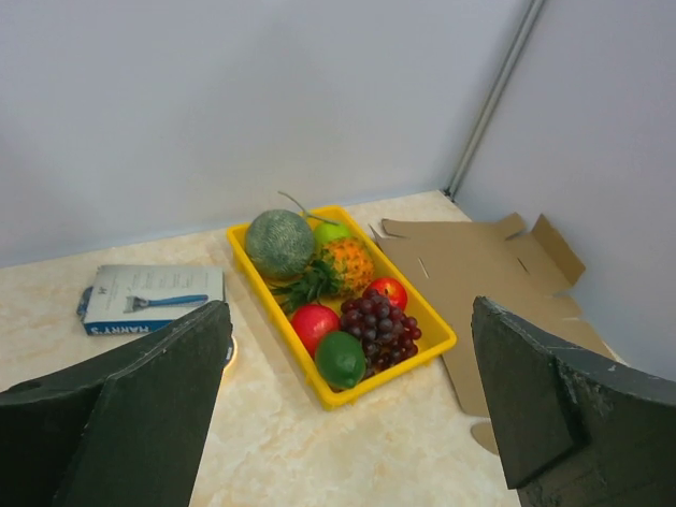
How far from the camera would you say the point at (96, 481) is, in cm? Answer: 7.4 cm.
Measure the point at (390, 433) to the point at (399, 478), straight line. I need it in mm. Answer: 61 mm.
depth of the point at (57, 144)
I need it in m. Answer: 0.603 m.
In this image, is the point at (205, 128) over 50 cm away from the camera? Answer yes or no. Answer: Yes.
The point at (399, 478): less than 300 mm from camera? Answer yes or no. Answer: No.
